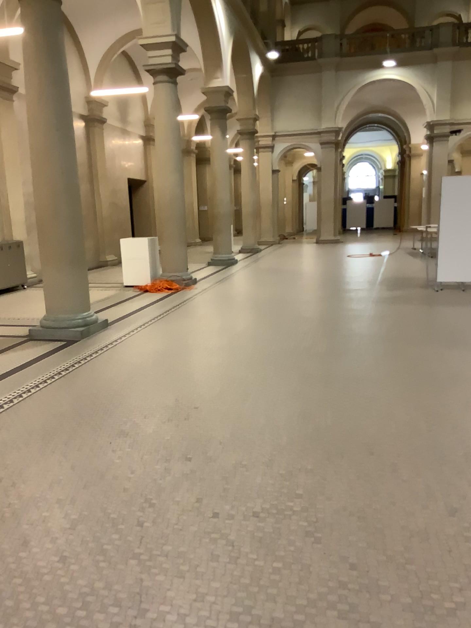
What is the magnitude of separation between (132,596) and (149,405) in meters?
2.10

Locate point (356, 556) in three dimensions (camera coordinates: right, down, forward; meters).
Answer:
(0.52, 1.08, 2.24)

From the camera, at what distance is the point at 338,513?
8.41 feet

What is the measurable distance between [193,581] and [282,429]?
5.02 feet

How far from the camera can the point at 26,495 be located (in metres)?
2.83

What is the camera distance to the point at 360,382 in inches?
174

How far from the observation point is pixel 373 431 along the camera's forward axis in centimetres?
346

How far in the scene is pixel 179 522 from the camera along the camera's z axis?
2541mm

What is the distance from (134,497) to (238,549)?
710 millimetres

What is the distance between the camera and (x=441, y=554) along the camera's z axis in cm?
225

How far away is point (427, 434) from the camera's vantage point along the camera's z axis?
134 inches

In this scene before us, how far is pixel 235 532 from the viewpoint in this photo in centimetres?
244

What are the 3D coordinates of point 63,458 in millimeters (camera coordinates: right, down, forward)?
(-1067, 948, 3242)

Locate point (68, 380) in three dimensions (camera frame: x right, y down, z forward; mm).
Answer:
(-1519, 670, 4754)

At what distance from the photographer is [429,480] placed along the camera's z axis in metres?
2.83

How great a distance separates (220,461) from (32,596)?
131 centimetres
